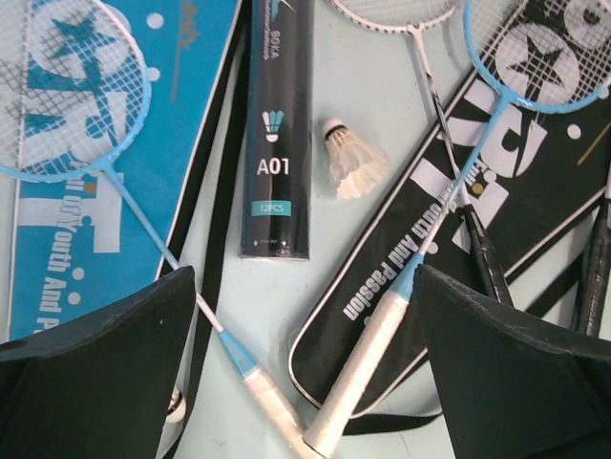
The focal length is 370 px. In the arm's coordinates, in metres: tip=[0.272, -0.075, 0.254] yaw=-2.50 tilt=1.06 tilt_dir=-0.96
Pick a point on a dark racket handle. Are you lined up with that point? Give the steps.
Dark racket handle: at (482, 249)
Where the gripper would land if it went straight down: (294, 289)
Offset right in the image ≈ 0.191 m
Offset up in the image ≈ 0.038 m
Image right, in the arm's axes = (cos(yaw), sin(yaw)) = (cos(-2.50), sin(-2.50)) = (-0.801, -0.598)
Image up, in the arm's axes = (-sin(yaw), cos(yaw)) = (0.598, -0.801)
Move = offset right × image right + offset up × image up = 0.191 × (-0.801, -0.598) + 0.038 × (0.598, -0.801) = (-0.130, -0.145) m
Target = tip + move = (0.272, -0.075) + (-0.130, -0.145) = (0.142, -0.220) m
Length of the move = √((-0.130)² + (-0.145)²) = 0.195 m
Lined up (within 0.02 m)? 0.195 ≥ 0.02, so no
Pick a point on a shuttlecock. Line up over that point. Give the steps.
Shuttlecock: at (359, 164)
Where the gripper would land if it went straight down: (294, 289)
Offset right in the image ≈ 0.059 m
Offset up in the image ≈ 0.111 m
Image right, in the arm's axes = (cos(yaw), sin(yaw)) = (cos(-2.50), sin(-2.50)) = (-0.801, -0.598)
Image up, in the arm's axes = (-sin(yaw), cos(yaw)) = (0.598, -0.801)
Move = offset right × image right + offset up × image up = 0.059 × (-0.801, -0.598) + 0.111 × (0.598, -0.801) = (0.019, -0.124) m
Target = tip + move = (0.272, -0.075) + (0.019, -0.124) = (0.291, -0.199) m
Length of the move = √(0.019² + (-0.124)²) = 0.125 m
Lined up to begin with (within 0.02 m)? 0.125 ≥ 0.02, so no
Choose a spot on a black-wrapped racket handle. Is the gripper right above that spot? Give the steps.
Black-wrapped racket handle: at (597, 252)
Where the gripper would land if it went straight down: (294, 289)
Offset right in the image ≈ 0.319 m
Offset up in the image ≈ 0.035 m
Image right, in the arm's axes = (cos(yaw), sin(yaw)) = (cos(-2.50), sin(-2.50)) = (-0.801, -0.598)
Image up, in the arm's axes = (-sin(yaw), cos(yaw)) = (0.598, -0.801)
Move = offset right × image right + offset up × image up = 0.319 × (-0.801, -0.598) + 0.035 × (0.598, -0.801) = (-0.235, -0.219) m
Target = tip + move = (0.272, -0.075) + (-0.235, -0.219) = (0.037, -0.294) m
Length of the move = √((-0.235)² + (-0.219)²) = 0.321 m
Lined up (within 0.02 m)? 0.321 ≥ 0.02, so no
